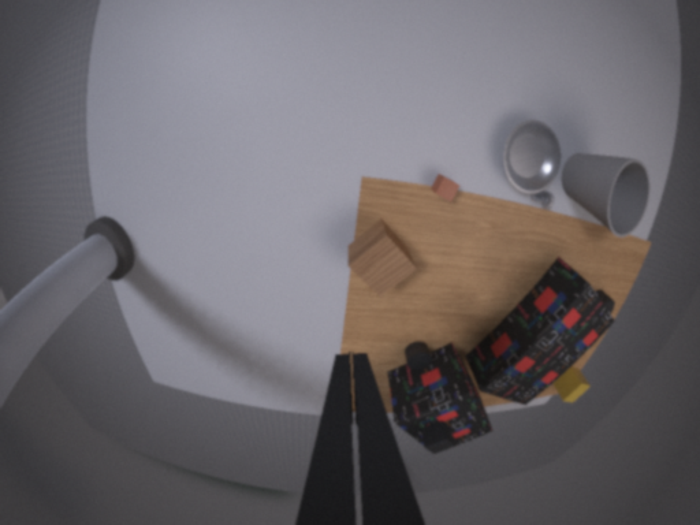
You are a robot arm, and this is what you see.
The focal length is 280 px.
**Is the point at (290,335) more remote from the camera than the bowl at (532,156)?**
Yes.

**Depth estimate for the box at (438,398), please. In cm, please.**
30.8 cm, roughly.

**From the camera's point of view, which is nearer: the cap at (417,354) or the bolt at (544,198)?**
The bolt is in front.

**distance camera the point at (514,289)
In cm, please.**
Depth: 32.7 cm.

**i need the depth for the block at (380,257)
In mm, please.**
Roughly 251 mm from the viewpoint.

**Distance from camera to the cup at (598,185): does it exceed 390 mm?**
No.

